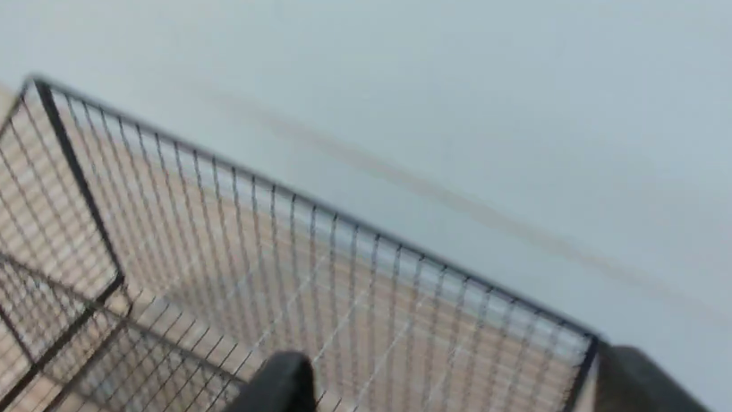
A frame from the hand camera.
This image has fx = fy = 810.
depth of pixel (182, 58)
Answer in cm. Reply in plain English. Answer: Roughly 61.8 centimetres.
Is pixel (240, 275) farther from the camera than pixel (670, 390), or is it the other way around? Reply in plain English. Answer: pixel (240, 275)
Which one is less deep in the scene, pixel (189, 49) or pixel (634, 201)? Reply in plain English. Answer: Going with pixel (634, 201).
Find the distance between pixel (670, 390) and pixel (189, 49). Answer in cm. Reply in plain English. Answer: approx 54.8 centimetres
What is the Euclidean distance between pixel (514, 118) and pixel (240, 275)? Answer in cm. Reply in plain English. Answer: The distance is about 34.2 centimetres.
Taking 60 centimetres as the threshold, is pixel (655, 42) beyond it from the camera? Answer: no
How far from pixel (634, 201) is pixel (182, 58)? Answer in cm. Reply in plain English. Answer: Approximately 34.7 centimetres.
